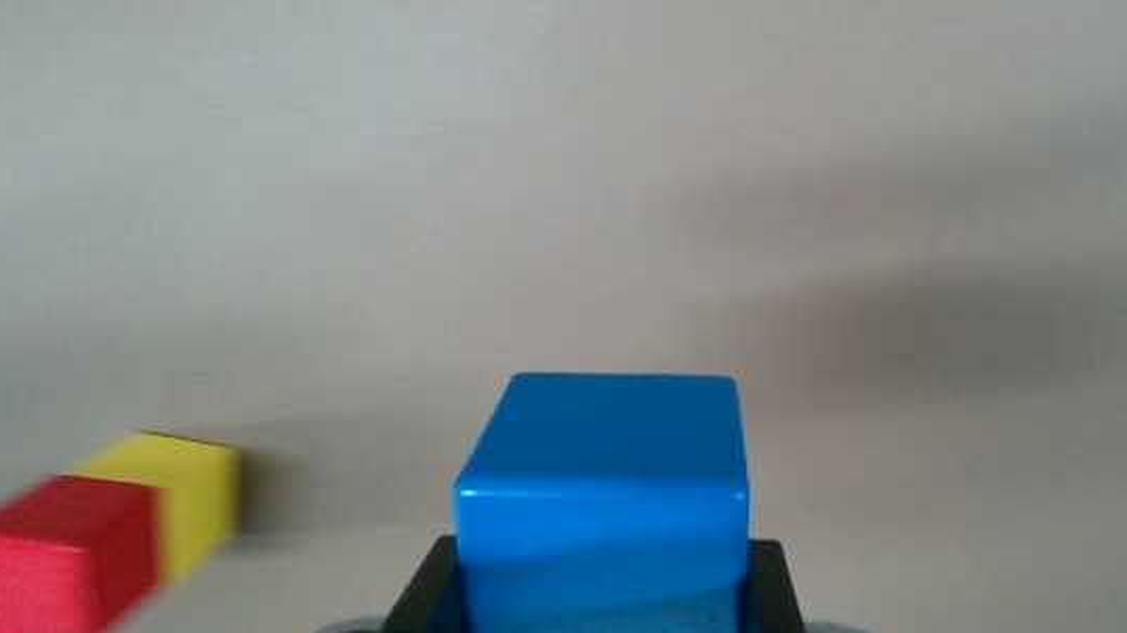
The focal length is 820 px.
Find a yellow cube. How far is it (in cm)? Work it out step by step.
Location: (196, 480)
Edges: (130, 437), (222, 544)
Size in the image = √((222 − 130)² + (544 − 437)²) = 141 px
Actual size ≈ 6.9 cm
Depth = focal length × actual size / size in the image = 820 × 6.9 / 141 = 40.1 cm
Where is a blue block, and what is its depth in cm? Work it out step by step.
Location: (604, 495)
Edges: (457, 543), (747, 543)
Size in the image = 747 − 457 = 290 px
Actual size ≈ 4.9 cm
Depth = focal length × actual size / size in the image = 820 × 4.9 / 290 = 13.9 cm
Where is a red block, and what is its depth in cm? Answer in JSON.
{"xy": [76, 539], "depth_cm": 29.8}
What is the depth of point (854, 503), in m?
0.385
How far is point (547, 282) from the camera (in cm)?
37.4
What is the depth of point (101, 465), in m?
0.367
